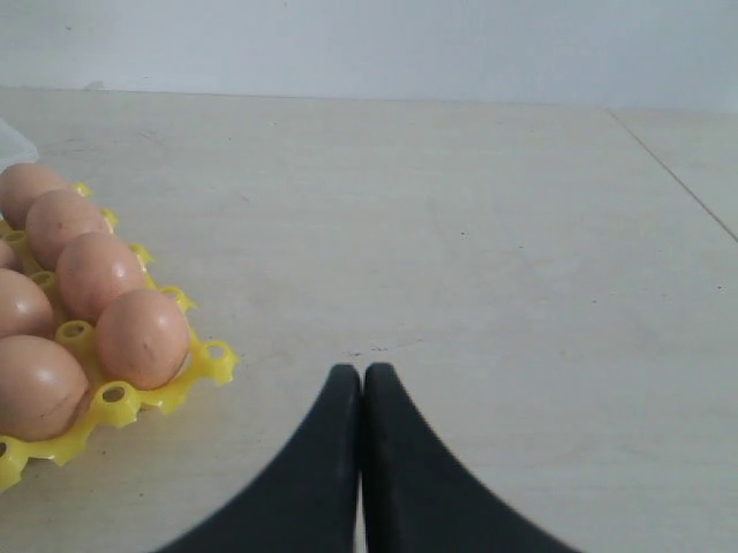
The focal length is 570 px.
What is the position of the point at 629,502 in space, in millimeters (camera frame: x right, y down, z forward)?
(128, 122, 282)

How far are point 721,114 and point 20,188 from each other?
29.45 inches

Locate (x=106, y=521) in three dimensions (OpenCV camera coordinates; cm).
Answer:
(-11.7, 12.0, 25.7)

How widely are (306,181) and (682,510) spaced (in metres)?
0.364

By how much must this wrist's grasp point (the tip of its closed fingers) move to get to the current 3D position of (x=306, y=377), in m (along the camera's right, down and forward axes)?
(-0.035, 0.040, 0.211)

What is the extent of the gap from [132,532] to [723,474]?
0.964 ft

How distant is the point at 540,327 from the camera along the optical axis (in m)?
0.377

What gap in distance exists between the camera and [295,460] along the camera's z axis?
80mm

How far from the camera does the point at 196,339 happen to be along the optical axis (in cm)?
29.2

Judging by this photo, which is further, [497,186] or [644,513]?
[497,186]

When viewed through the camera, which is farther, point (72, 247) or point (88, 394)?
point (72, 247)

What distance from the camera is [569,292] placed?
40.9 centimetres

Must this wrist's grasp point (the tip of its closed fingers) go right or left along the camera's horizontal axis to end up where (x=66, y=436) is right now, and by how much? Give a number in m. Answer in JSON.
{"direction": "left", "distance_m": 0.130}

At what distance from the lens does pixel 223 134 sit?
0.572m

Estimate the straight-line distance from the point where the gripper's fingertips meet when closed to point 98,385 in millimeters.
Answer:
188

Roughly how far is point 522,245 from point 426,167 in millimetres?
138

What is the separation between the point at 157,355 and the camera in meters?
0.262

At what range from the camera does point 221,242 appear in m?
0.429

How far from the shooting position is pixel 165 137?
1.826 feet

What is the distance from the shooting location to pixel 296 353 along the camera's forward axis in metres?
0.345

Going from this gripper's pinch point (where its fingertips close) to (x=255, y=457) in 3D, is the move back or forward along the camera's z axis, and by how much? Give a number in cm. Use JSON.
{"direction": "forward", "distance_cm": 16.7}

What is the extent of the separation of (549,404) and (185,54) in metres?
0.510

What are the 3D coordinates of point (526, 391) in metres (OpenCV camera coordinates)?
(0.093, 0.081, 0.334)

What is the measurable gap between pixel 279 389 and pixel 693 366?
25.7 centimetres

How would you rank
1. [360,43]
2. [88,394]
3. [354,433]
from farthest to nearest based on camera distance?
[360,43] → [88,394] → [354,433]

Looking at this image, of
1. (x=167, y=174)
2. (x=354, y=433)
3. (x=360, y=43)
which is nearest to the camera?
(x=354, y=433)
